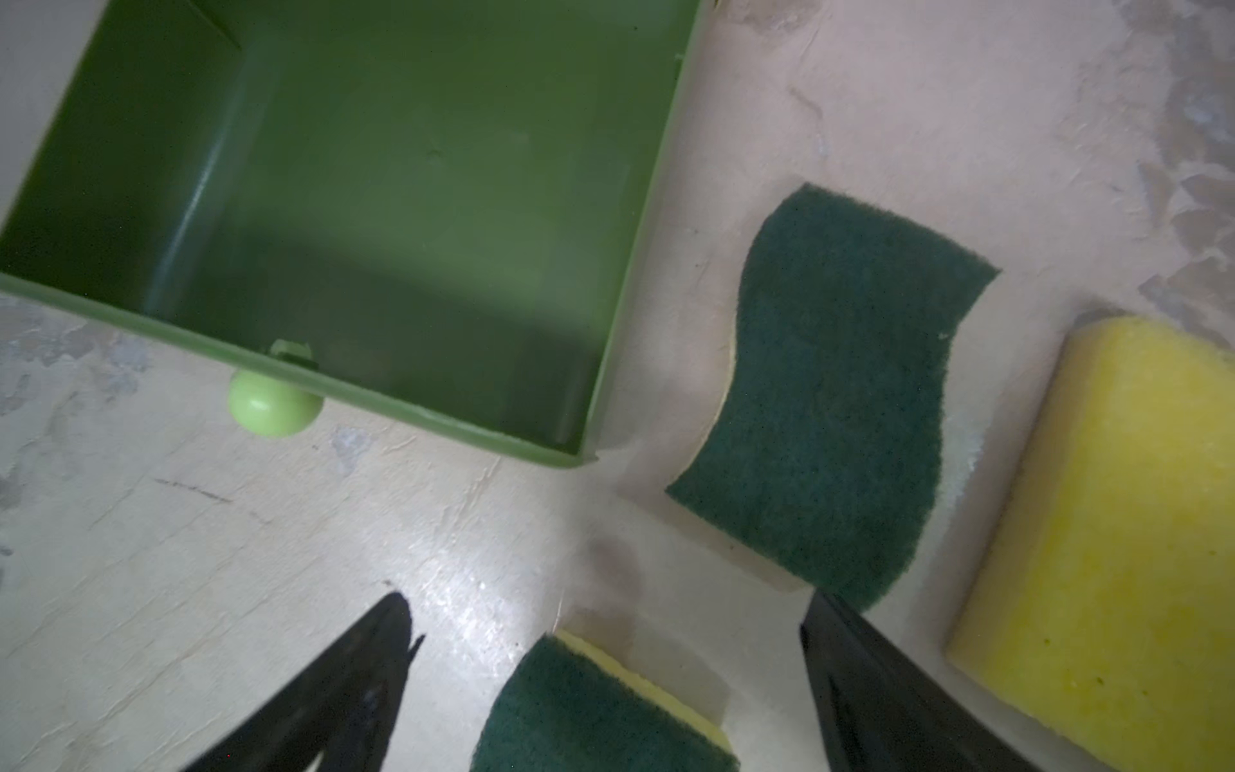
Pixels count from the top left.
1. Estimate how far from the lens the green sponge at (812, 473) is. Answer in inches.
5.1
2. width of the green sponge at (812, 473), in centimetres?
6.2
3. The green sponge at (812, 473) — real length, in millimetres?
110
